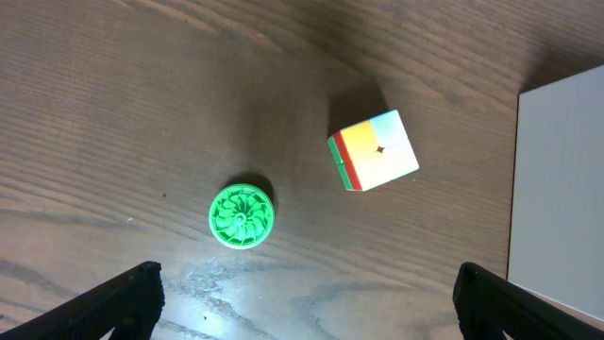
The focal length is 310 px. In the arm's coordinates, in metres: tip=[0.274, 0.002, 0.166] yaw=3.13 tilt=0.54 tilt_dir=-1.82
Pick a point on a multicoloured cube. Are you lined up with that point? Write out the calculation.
Multicoloured cube: at (370, 146)
Spot straight below the gripper: (274, 222)
Offset right in the picture ≈ 0.068 m
Offset up in the picture ≈ 0.061 m
Picture right, in the arm's axes = (cos(yaw), sin(yaw)) = (cos(3.13), sin(3.13)) = (-1.000, 0.012)
Picture up, in the arm's axes = (-sin(yaw), cos(yaw)) = (-0.012, -1.000)
Move = offset right · picture right + offset up · picture up = 0.068 · (-1.000, 0.012) + 0.061 · (-0.012, -1.000) = (-0.069, -0.060) m
Target = tip + move = (0.274, 0.002) + (-0.069, -0.060) = (0.205, -0.058) m
Length of the move = √((-0.069)² + (-0.060)²) = 0.091 m
Lined up (within 0.02 m)? 0.091 ≥ 0.02, so no
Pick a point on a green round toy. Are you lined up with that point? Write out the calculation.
Green round toy: at (242, 211)
Spot straight below the gripper: (274, 222)
Offset right in the picture ≈ -0.027 m
Offset up in the picture ≈ 0.011 m
Picture right, in the arm's axes = (cos(yaw), sin(yaw)) = (cos(3.13), sin(3.13)) = (-1.000, 0.012)
Picture up, in the arm's axes = (-sin(yaw), cos(yaw)) = (-0.012, -1.000)
Move = offset right · picture right + offset up · picture up = -0.027 · (-1.000, 0.012) + 0.011 · (-0.012, -1.000) = (0.027, -0.011) m
Target = tip + move = (0.274, 0.002) + (0.027, -0.011) = (0.301, -0.009) m
Length of the move = √(0.027² + (-0.011)²) = 0.029 m
Lined up (within 0.02 m)? 0.029 ≥ 0.02, so no
